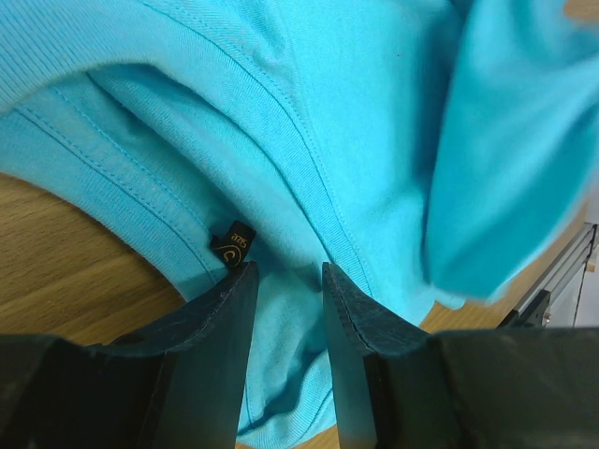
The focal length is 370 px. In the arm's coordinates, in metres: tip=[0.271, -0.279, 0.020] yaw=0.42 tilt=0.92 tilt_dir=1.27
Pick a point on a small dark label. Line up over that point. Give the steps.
Small dark label: at (231, 248)
Where the gripper would land: (287, 269)
Offset right in the picture ≈ -0.025 m
Offset up in the picture ≈ 0.013 m
Picture right, in the arm's axes = (cos(yaw), sin(yaw)) = (cos(0.42), sin(0.42)) = (0.913, 0.408)
Picture up, in the arm's axes = (-sin(yaw), cos(yaw)) = (-0.408, 0.913)
Move = offset right · picture right + offset up · picture up = -0.025 · (0.913, 0.408) + 0.013 · (-0.408, 0.913) = (-0.028, 0.002) m
Target = tip + move = (0.271, -0.279) + (-0.028, 0.002) = (0.243, -0.277) m
Length of the move = √((-0.028)² + 0.002²) = 0.028 m
Lined up before the move (within 0.02 m)? 0.028 ≥ 0.02, so no
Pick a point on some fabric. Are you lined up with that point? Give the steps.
Fabric: at (404, 142)
Where the gripper would land: (287, 269)
Offset right in the picture ≈ 0.081 m
Offset up in the picture ≈ 0.048 m
Picture right, in the arm's axes = (cos(yaw), sin(yaw)) = (cos(0.42), sin(0.42)) = (0.913, 0.408)
Picture up, in the arm's axes = (-sin(yaw), cos(yaw)) = (-0.408, 0.913)
Move = offset right · picture right + offset up · picture up = 0.081 · (0.913, 0.408) + 0.048 · (-0.408, 0.913) = (0.054, 0.077) m
Target = tip + move = (0.271, -0.279) + (0.054, 0.077) = (0.325, -0.202) m
Length of the move = √(0.054² + 0.077²) = 0.094 m
Lined up (within 0.02 m)? 0.094 ≥ 0.02, so no
